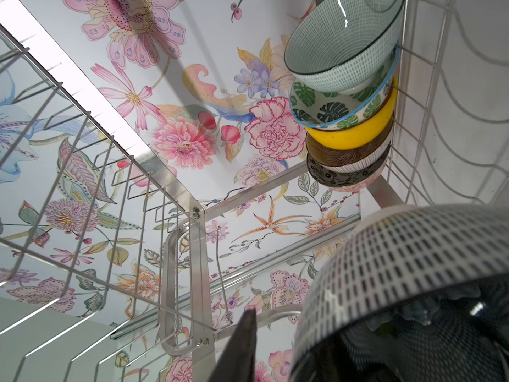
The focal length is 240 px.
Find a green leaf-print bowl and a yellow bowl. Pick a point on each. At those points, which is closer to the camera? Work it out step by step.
Green leaf-print bowl: at (324, 111), depth ~ 29.7 cm
Yellow bowl: at (353, 138), depth ~ 25.2 cm
Depths: 25.2 < 29.7
Closer to the camera: yellow bowl
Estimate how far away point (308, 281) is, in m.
0.776
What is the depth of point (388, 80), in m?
0.212
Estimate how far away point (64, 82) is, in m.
0.223
